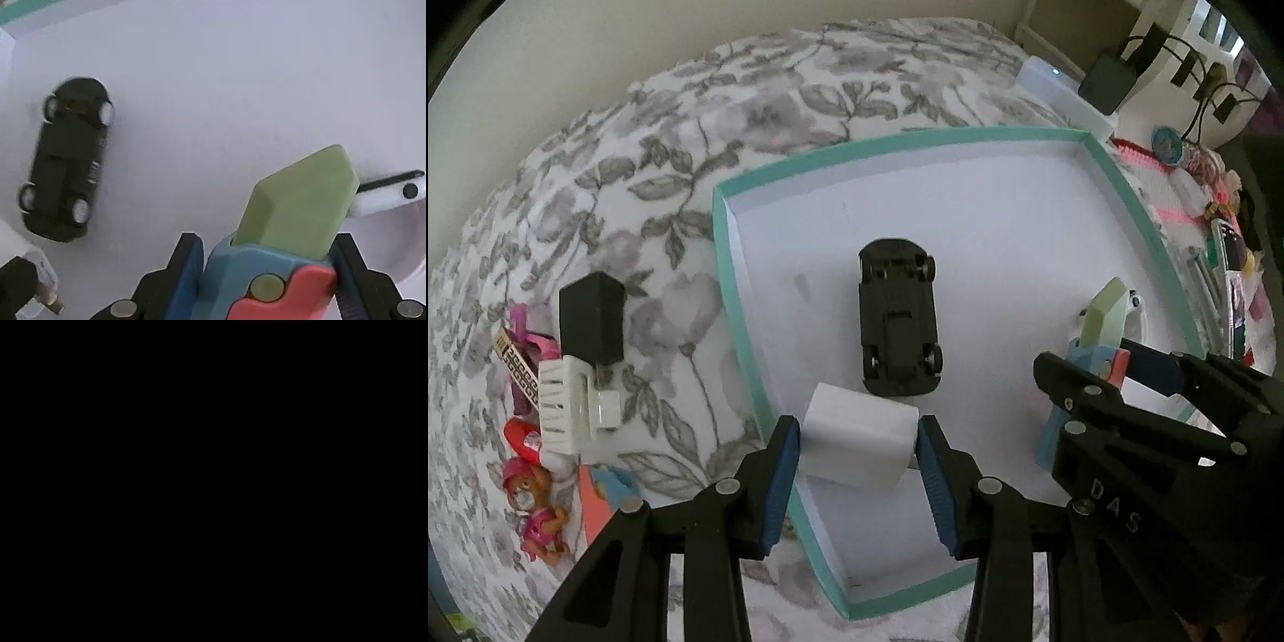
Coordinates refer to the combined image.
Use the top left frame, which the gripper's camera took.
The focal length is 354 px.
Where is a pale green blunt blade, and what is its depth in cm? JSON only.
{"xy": [301, 202], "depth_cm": 9.8}
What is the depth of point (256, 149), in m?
0.157
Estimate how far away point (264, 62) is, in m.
0.167
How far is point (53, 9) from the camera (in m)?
0.170
